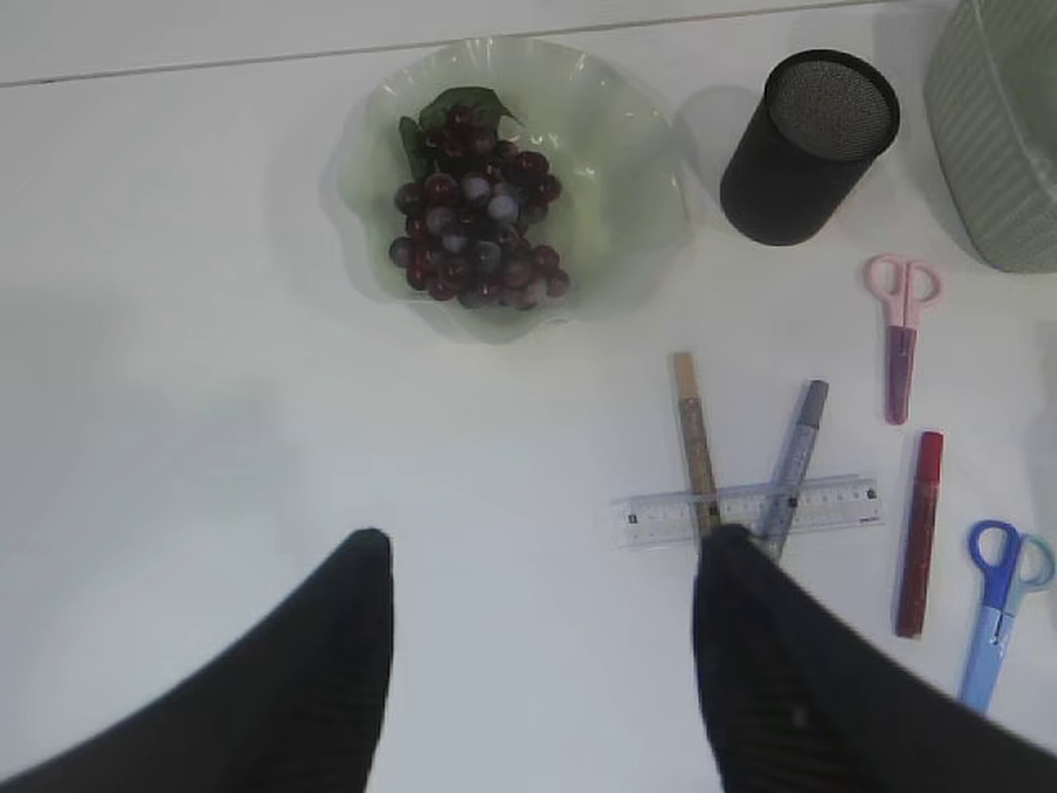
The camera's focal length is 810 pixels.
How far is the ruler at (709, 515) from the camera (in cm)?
51.0
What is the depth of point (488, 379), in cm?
52.5
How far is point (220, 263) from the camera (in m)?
0.543
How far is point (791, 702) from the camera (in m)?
0.081
